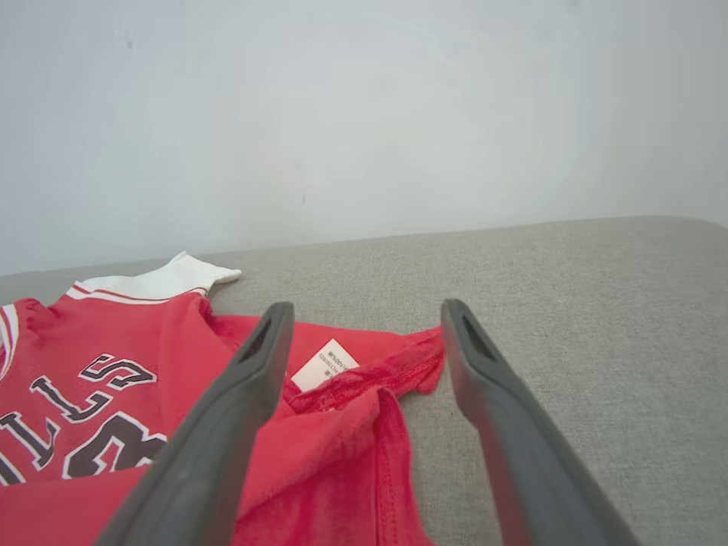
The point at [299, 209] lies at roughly 60.2cm from the camera.
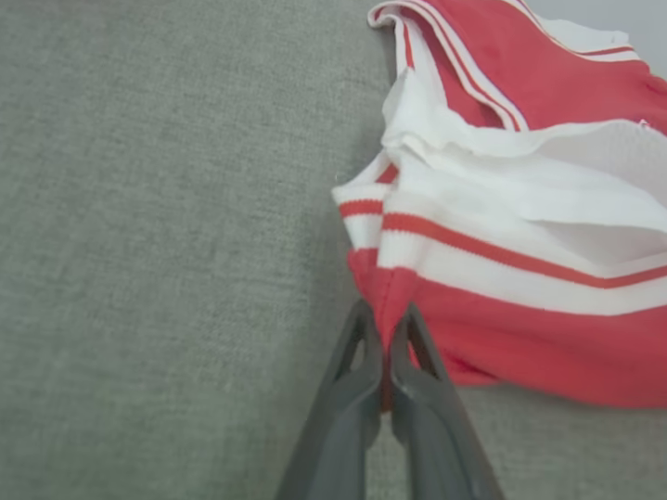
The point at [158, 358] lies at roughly 10.8cm from the camera.
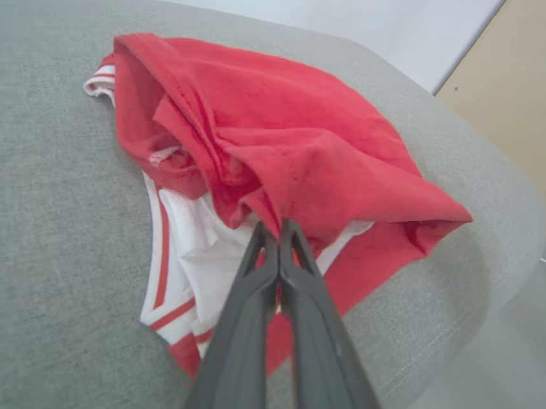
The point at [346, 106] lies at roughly 23.5cm from the camera.
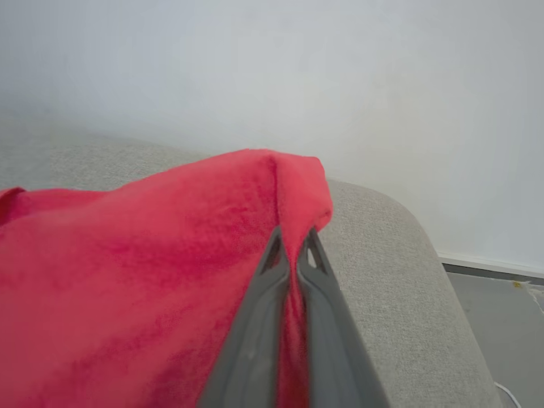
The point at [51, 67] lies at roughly 40.8cm from the camera.
